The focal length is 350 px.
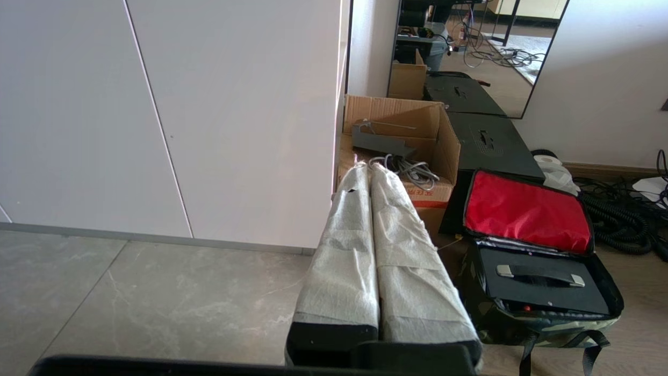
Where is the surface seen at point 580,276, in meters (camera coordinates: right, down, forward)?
(0.576, 0.206, 0.790)

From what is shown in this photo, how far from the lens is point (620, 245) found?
106.0 cm

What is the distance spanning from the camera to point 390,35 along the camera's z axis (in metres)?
1.132

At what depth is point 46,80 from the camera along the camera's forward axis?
0.666m

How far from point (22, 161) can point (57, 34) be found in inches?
14.49

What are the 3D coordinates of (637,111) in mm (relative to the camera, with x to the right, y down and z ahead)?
(1081, -274, 1213)

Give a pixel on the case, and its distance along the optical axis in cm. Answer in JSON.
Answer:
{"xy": [544, 288], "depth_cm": 76.5}

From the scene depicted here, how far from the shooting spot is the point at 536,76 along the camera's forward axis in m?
1.160

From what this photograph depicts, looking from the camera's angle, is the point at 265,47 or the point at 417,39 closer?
the point at 265,47

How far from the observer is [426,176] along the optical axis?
0.914 meters

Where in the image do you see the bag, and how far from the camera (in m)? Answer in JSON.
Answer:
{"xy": [550, 325], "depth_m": 0.704}

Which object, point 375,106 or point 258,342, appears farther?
point 375,106

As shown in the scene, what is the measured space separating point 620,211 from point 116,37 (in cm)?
148.2

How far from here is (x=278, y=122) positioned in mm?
672

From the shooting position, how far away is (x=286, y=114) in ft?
2.169

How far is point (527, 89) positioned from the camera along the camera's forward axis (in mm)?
1190

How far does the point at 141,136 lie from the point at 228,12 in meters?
0.336

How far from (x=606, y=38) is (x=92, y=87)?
4.636 feet

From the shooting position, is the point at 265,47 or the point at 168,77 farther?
the point at 168,77
